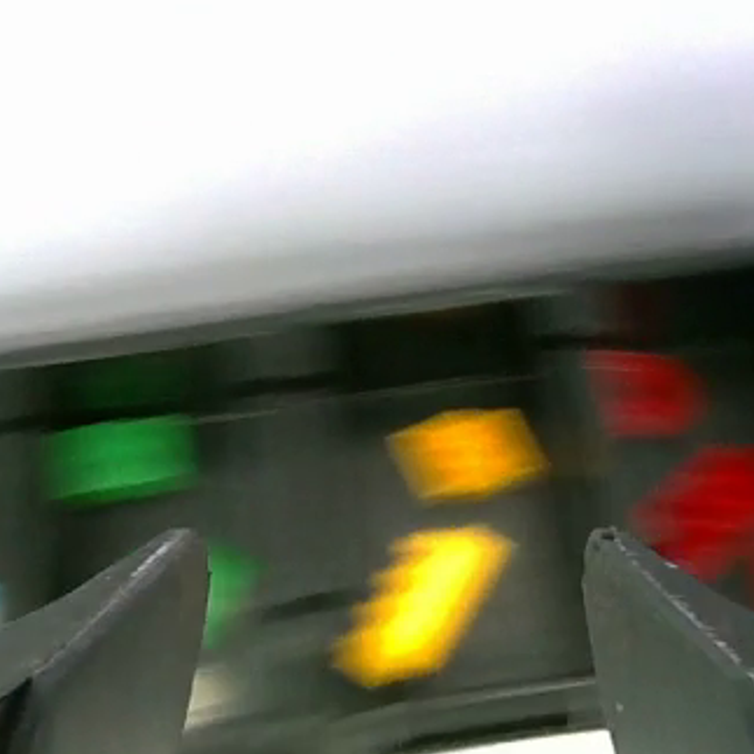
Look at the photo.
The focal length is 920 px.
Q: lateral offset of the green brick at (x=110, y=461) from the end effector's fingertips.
Probably 12.5 centimeters left.

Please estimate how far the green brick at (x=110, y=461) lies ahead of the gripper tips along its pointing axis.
That'd be 17.0 centimeters.

